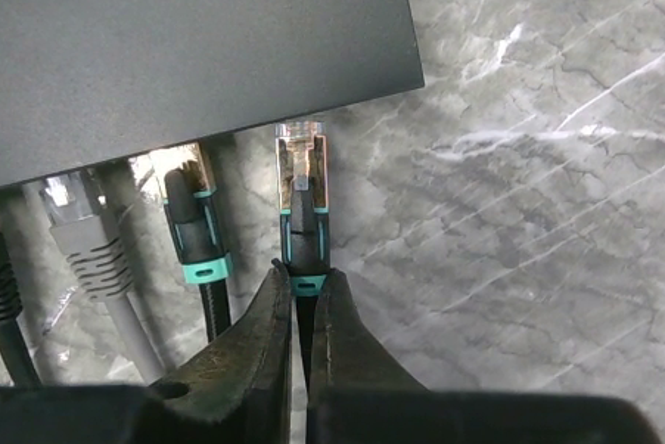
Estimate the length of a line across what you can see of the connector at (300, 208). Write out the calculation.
Real size ≈ 1.1 cm
Opposite edges: (281, 209), (328, 207)
Size in pixels = sqrt((328 - 281)^2 + (209 - 207)^2) = 47 px
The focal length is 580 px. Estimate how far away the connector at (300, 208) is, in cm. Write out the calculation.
Distance from the camera = focal length * real size / size in pixels = 580 * 1.1 / 47 = 13.6 cm
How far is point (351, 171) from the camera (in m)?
0.150
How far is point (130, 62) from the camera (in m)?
0.119
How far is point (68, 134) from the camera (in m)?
0.123
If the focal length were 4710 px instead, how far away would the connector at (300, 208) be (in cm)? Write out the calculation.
Distance from the camera = focal length * real size / size in pixels = 4710 * 1.1 / 47 = 110.2 cm
